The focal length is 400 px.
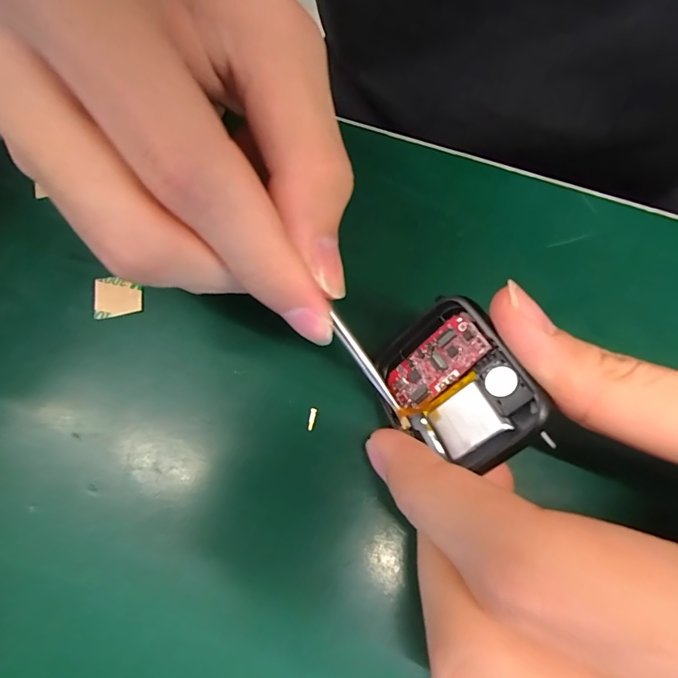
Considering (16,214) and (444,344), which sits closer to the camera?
(444,344)

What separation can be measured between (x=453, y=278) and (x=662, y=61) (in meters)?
0.167

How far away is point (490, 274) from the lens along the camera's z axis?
0.138 metres

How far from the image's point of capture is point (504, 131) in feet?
0.828

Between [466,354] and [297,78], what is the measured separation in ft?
0.262

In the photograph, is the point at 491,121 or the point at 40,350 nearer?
the point at 40,350

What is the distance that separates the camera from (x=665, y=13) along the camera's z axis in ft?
0.614

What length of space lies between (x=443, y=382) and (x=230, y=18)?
10.2cm

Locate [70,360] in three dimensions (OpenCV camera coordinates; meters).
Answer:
(-0.138, 0.012, 0.215)

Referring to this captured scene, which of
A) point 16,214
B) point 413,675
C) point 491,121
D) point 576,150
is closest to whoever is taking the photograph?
point 413,675

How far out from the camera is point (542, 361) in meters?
0.085

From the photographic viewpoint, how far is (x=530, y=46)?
0.753 feet

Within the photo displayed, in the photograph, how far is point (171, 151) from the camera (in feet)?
0.264

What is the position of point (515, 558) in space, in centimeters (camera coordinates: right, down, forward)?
(2.8, 3.4, 6.0)

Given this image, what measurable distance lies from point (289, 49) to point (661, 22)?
7.84 inches

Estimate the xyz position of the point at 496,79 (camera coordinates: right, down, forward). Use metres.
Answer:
(0.095, -0.154, 0.245)

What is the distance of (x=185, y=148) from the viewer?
0.266 feet

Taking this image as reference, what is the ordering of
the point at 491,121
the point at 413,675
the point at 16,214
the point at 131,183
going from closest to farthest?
the point at 131,183, the point at 413,675, the point at 16,214, the point at 491,121

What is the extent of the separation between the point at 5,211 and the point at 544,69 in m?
0.277

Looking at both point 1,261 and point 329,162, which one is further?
point 1,261

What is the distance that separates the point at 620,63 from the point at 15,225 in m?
0.295

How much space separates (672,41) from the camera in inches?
7.40

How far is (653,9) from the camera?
0.190 meters
